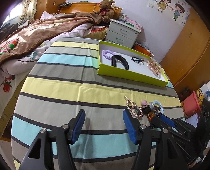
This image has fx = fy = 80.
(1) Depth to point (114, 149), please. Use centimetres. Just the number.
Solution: 11.3
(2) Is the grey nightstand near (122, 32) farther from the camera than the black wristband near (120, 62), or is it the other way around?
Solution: grey nightstand
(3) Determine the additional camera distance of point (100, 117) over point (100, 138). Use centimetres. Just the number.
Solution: 2.2
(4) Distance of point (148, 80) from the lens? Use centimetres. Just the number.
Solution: 22.1
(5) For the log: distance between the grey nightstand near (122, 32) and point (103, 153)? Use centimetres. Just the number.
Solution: 110.3
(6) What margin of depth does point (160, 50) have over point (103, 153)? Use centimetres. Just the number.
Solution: 94.9
